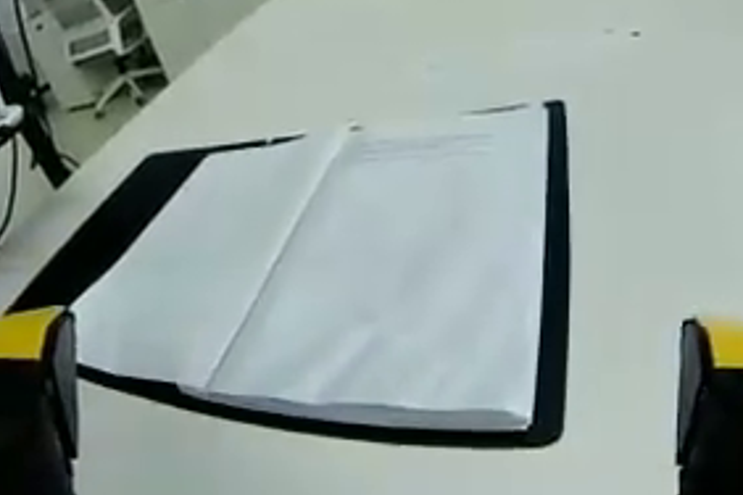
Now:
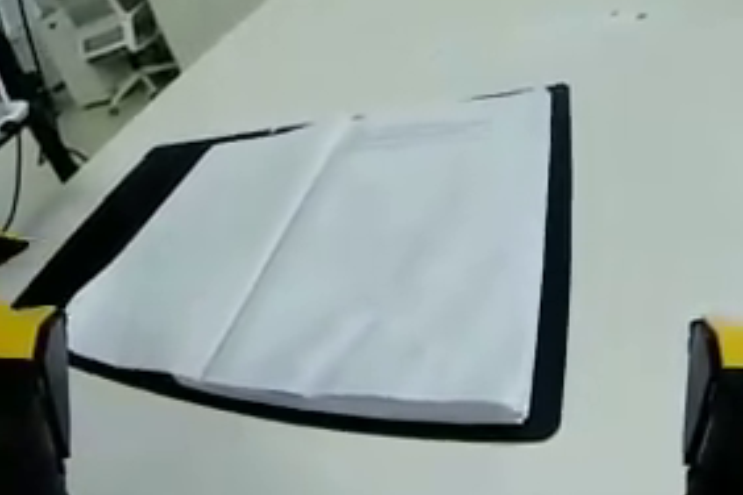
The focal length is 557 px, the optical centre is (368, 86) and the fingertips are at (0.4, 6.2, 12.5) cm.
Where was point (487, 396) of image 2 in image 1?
[491, 405]
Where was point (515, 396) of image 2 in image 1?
[518, 405]
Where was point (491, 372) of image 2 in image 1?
[494, 384]
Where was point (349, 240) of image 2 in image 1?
[350, 253]
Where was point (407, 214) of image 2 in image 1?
[408, 229]
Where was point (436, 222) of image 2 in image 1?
[437, 237]
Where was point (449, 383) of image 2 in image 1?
[453, 394]
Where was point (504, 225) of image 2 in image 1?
[505, 241]
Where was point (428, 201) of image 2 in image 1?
[429, 215]
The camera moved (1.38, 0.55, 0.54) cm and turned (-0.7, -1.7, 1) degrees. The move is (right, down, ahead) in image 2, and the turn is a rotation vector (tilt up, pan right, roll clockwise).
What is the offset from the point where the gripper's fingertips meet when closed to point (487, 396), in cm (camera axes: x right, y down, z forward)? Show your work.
In image 1: (491, 405)
Lens distortion: too large to triangulate
Depth by eye ≈ 22.0 cm
Right of the camera ≈ 5.4 cm
Down from the camera ≈ 14.0 cm
Offset = (right, down, depth) − fingertips = (5.4, 14.0, 22.0) − (0.4, 6.2, 12.5) = (5.0, 7.8, 9.5) cm
Between the fingers? no
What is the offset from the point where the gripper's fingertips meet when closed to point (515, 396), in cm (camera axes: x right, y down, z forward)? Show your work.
In image 1: (518, 405)
Lens distortion: too large to triangulate
Depth by eye ≈ 21.7 cm
Right of the camera ≈ 6.6 cm
Down from the camera ≈ 14.0 cm
Offset = (right, down, depth) − fingertips = (6.6, 14.0, 21.7) − (0.4, 6.2, 12.5) = (6.2, 7.8, 9.2) cm
Between the fingers? no
